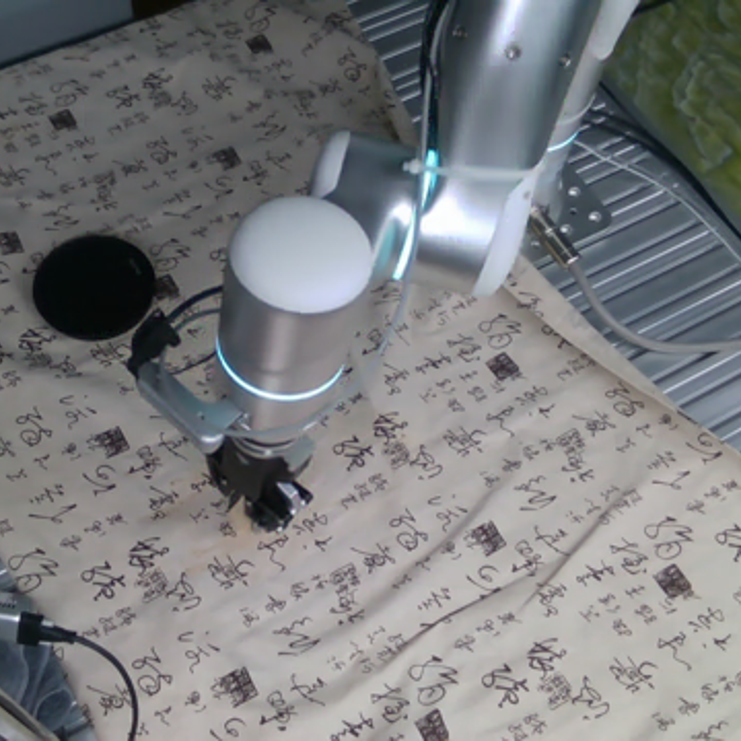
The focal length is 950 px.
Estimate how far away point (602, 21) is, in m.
0.904
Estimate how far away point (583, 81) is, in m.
0.992
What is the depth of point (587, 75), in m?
0.985
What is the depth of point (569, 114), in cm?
103.4
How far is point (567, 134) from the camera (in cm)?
107.0
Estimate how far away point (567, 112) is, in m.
1.029
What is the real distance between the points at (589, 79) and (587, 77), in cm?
0.8
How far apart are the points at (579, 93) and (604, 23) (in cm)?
10.9
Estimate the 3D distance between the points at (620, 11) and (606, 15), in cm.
1.3
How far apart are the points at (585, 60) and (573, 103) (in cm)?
6.4
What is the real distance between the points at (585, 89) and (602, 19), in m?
0.114
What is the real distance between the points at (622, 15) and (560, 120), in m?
0.155
